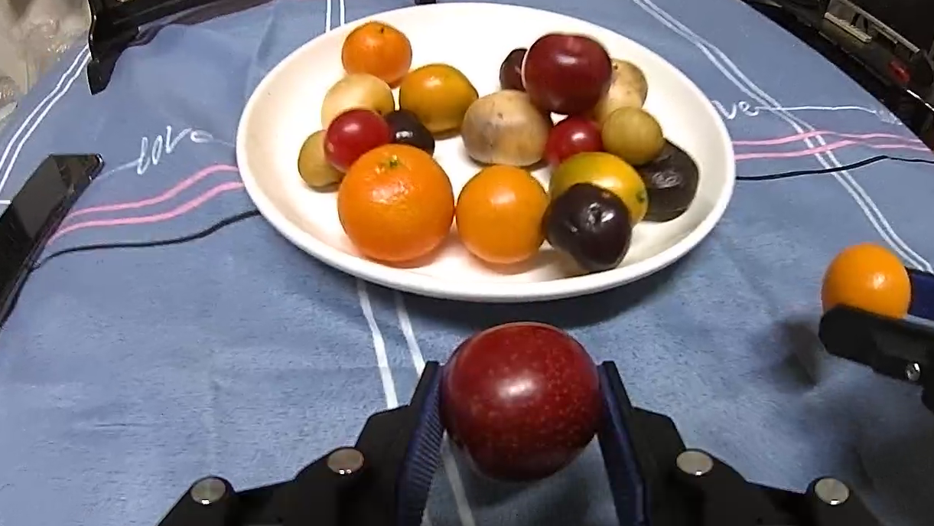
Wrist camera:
required jaw opening for the dark red plum located at (520, 401): 3 centimetres
the dark red plum located at (520, 401)/the white plate located at (702, 128) farther from lens: the white plate
